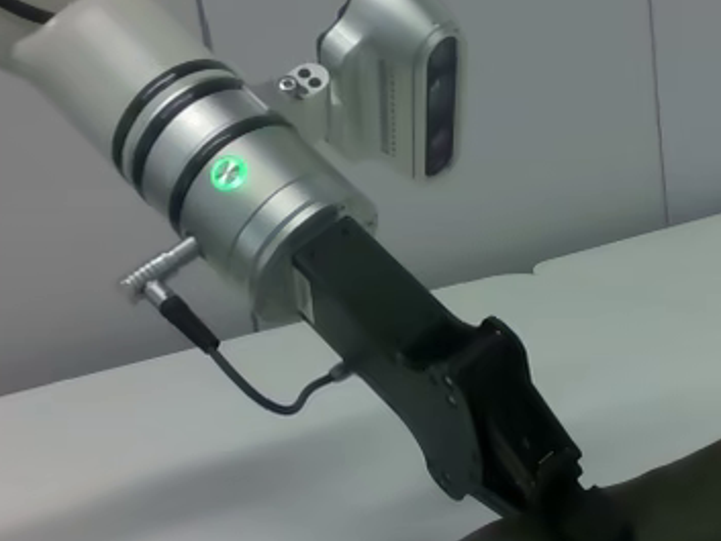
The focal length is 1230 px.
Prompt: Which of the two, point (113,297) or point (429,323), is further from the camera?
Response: point (113,297)

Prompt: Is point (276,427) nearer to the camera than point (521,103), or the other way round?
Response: point (276,427)

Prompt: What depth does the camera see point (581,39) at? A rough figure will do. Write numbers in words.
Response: one hundred two centimetres

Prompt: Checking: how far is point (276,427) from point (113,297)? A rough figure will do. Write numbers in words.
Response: twenty-six centimetres

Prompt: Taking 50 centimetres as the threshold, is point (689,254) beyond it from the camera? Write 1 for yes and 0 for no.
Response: 1

